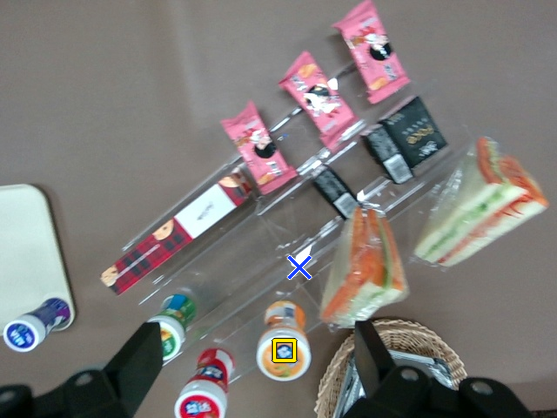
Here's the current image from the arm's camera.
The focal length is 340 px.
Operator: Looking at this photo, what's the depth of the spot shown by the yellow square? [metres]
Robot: The spot shown by the yellow square sits about 0.345 m away.
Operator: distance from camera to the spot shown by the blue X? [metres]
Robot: About 0.568 m.
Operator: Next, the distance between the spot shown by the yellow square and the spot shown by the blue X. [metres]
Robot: That's roughly 0.229 m.
